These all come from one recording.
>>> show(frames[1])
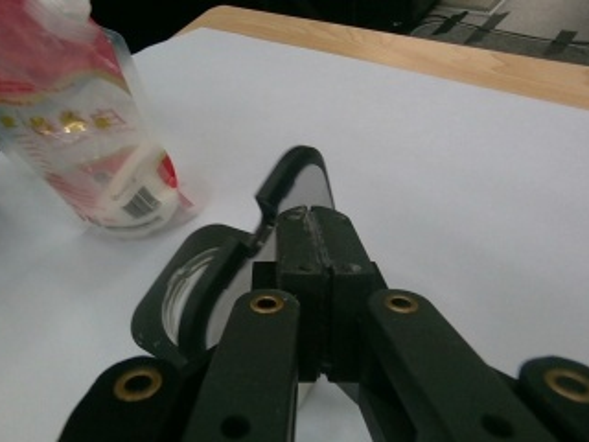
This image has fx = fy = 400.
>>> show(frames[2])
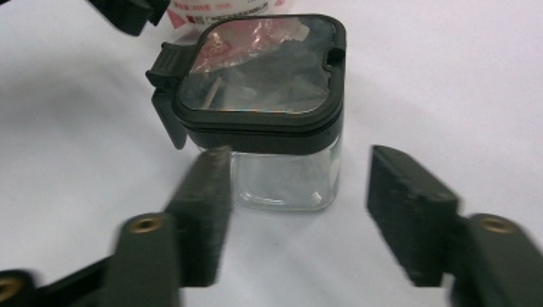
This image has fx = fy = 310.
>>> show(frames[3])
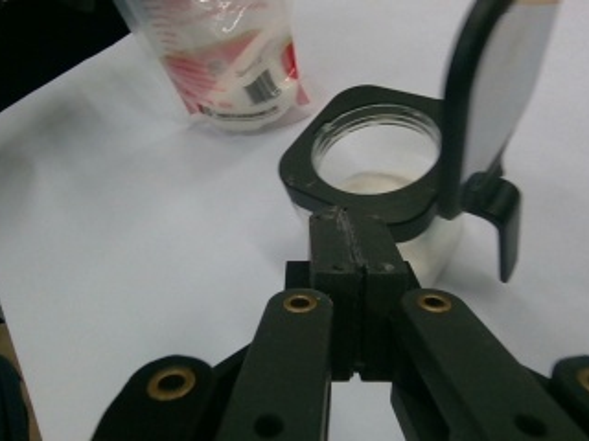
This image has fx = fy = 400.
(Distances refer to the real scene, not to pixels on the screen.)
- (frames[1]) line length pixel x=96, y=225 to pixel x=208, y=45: 309 millimetres
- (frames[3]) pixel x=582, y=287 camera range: 194 millimetres
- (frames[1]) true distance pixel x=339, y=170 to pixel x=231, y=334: 272 millimetres
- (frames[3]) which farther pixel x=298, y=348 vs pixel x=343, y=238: Pixel x=343, y=238
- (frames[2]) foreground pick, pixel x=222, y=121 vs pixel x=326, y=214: Pixel x=222, y=121
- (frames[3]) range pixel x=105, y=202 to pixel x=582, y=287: 336 millimetres
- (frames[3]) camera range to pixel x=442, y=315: 68 millimetres
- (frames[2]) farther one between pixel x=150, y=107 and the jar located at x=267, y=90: Pixel x=150, y=107
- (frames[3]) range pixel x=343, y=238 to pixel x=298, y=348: 42 millimetres
